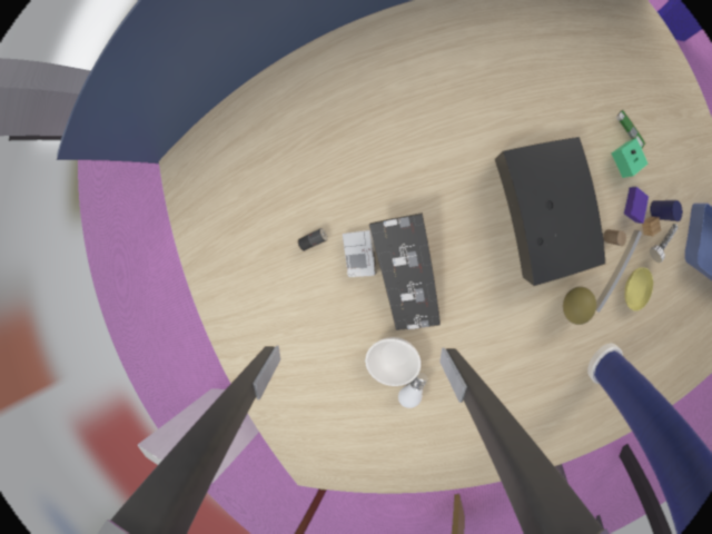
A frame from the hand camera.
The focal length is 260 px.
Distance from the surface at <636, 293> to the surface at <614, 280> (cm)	9.3
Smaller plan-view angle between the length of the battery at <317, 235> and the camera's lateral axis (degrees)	24
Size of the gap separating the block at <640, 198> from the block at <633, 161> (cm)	2.2
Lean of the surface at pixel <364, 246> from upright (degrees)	90
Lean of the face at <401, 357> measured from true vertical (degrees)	88
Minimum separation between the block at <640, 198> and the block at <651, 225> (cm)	1.7
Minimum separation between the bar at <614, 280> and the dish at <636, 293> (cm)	2.6
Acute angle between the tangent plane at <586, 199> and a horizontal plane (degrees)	0
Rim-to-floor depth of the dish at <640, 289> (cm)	1.6
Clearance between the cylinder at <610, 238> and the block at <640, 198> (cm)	4.8
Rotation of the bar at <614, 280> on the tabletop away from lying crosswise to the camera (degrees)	60
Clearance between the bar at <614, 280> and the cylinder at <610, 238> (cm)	4.4
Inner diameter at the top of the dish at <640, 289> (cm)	8.5
